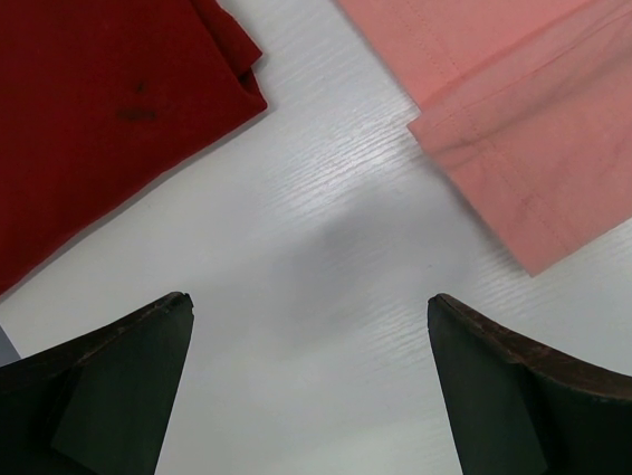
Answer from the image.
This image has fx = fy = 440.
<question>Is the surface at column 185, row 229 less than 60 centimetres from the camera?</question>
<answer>yes</answer>
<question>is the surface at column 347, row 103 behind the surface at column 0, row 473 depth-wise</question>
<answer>yes</answer>
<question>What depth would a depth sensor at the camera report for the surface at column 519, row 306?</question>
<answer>21.2 centimetres</answer>
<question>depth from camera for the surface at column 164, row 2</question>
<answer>19.8 centimetres</answer>
